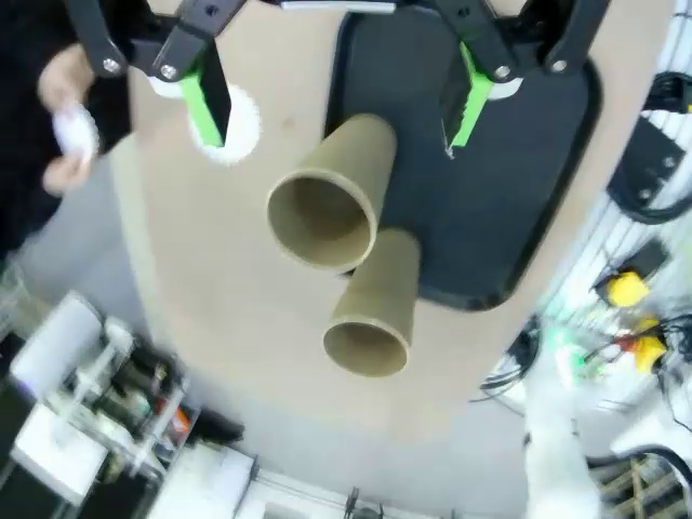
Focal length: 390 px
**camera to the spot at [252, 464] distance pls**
About 3.32 metres

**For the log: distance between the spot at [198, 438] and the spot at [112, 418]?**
About 0.97 metres

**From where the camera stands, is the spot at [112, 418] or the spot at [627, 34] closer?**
The spot at [627, 34]

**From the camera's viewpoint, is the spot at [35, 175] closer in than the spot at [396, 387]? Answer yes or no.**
Yes

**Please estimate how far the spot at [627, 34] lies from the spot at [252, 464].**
About 4.01 metres

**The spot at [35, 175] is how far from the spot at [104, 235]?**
About 1.87 metres

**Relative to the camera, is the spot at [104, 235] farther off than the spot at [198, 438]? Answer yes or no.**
No

